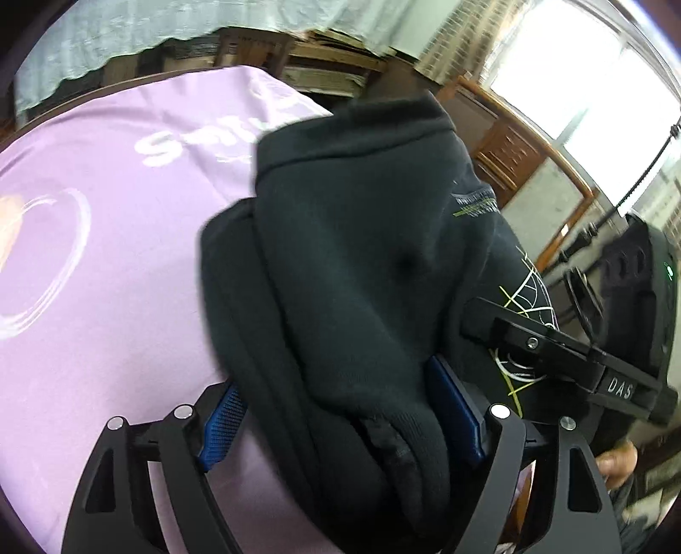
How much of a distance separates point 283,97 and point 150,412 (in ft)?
1.541

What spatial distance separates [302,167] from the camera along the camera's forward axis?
126 mm

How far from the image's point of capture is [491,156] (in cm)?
60.9

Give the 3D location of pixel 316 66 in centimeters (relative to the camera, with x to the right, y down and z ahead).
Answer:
(-11.7, -106.6, 90.8)

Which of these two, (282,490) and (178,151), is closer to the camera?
(282,490)

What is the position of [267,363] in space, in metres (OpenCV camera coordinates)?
(-0.028, 0.028, 0.096)

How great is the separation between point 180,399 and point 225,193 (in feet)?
0.520

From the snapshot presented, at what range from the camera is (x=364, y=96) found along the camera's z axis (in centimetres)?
124.2

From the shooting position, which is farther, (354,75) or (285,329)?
(354,75)

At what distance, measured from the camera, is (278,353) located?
9.8cm

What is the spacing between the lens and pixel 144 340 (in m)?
0.113

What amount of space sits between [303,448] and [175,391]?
73mm

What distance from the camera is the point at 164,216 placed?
158mm

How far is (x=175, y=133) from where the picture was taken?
0.711 ft

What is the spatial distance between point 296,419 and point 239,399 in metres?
0.025

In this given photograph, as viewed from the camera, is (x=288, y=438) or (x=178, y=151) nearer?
(x=288, y=438)

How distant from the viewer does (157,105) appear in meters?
0.245

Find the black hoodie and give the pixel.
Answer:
(362,273)
